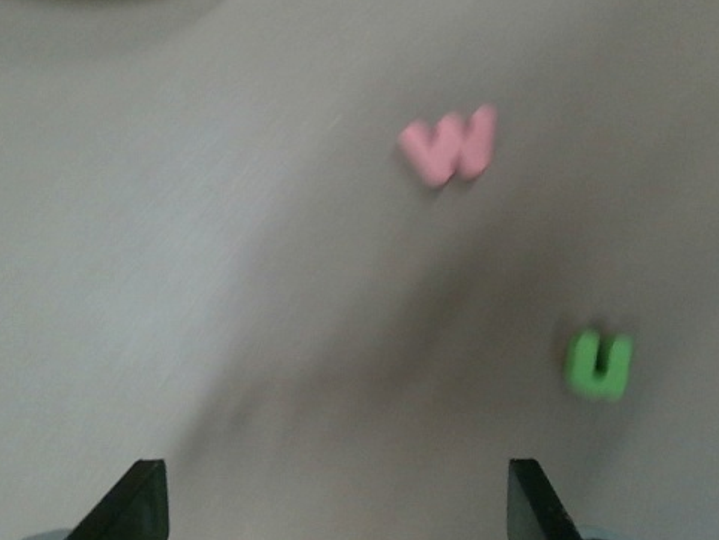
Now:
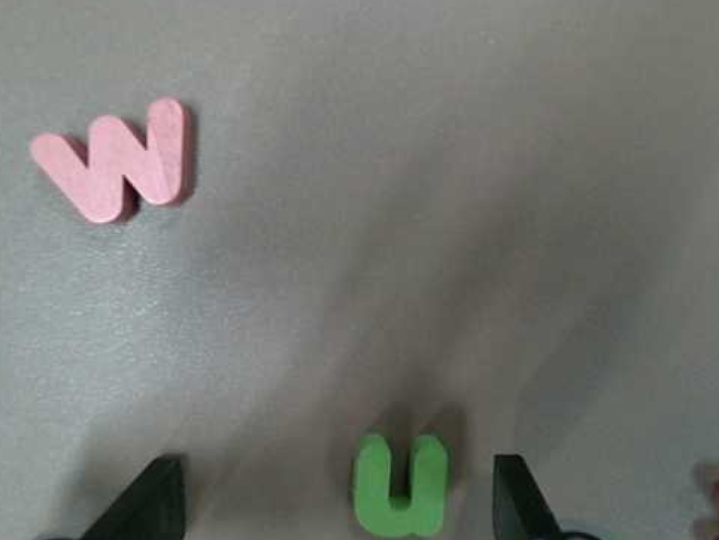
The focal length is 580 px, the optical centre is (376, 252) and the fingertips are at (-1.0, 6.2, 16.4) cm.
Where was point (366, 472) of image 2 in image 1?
[582, 353]
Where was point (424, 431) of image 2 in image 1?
[613, 332]
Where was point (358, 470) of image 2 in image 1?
[577, 351]
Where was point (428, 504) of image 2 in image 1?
[616, 379]
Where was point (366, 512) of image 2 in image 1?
[575, 382]
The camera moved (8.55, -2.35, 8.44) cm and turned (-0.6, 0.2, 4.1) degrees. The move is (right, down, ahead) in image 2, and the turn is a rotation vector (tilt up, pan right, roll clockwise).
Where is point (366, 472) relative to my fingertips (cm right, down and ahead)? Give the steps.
In image 1: (582, 353)
Lens distortion: small
With the camera's turn undone = (582, 353) rotated by (0.6, -0.2, -4.1) degrees = (586, 332)
Parallax in x = 586 − 366 = 220 px
Pixels from centre = 586 − 376 = 210 px
Depth = (focal length × move right − pixels from centre × move ahead) / parallax = (580 × 8.55 − 210 × 8.44) / 220 = (4959 − 1772.4) / 220 = 3186.6 / 220 = 14.5 cm
Right of the camera = (x − centre x) × depth / focal length = (366 − 376) × 14.5 / 580 = -0.2 cm
Down from the camera = (y − centre y) × depth / focal length = (472 − 252) × 14.5 / 580 = 5.5 cm
From the fingertips = (right, down, depth) − fingertips = (-0.2, 5.5, 14.5) − (-1.0, 6.2, 16.4) = (0.8, -0.7, -1.9) cm
If I closed now, would that point be between the fingertips? yes
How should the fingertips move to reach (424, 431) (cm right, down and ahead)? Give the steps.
In image 1: (613, 332)
Lens distortion: small
With the camera's turn undone = (613, 332) rotated by (0.6, -0.2, -4.1) degrees = (615, 309)
Parallax in x = 615 − 424 = 191 px
Pixels from centre = 615 − 376 = 239 px
Depth = (focal length × move right − pixels from centre × move ahead) / parallax = (580 × 8.55 − 239 × 8.44) / 191 = (4959 − 2017.16) / 191 = 2941.84 / 191 = 15.4 cm
Right of the camera = (x − centre x) × depth / focal length = (424 − 376) × 15.4 / 580 = 1.3 cm
Down from the camera = (y − centre y) × depth / focal length = (431 − 252) × 15.4 / 580 = 4.8 cm
From the fingertips = (right, down, depth) − fingertips = (1.3, 4.8, 15.4) − (-1.0, 6.2, 16.4) = (2.3, -1.4, -1.0) cm
If I closed now, would that point be between the fingertips? maybe
